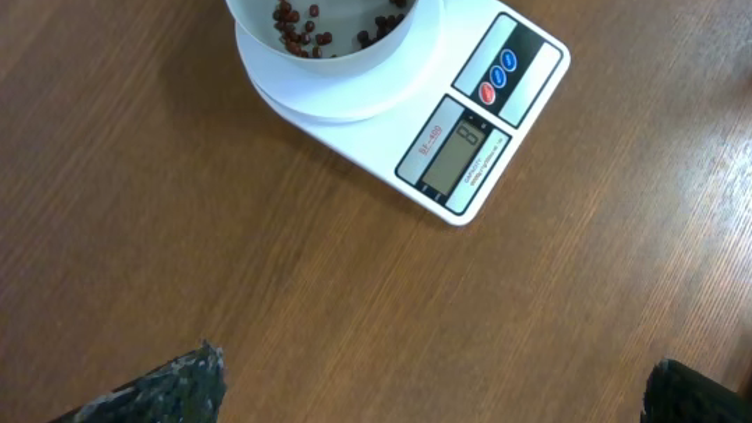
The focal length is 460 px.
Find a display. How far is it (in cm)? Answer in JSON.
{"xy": [466, 137], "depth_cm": 31.4}
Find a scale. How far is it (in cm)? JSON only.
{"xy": [427, 119], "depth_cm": 31.2}
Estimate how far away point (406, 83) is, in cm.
30.5
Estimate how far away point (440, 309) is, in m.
0.32
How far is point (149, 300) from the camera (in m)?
0.32
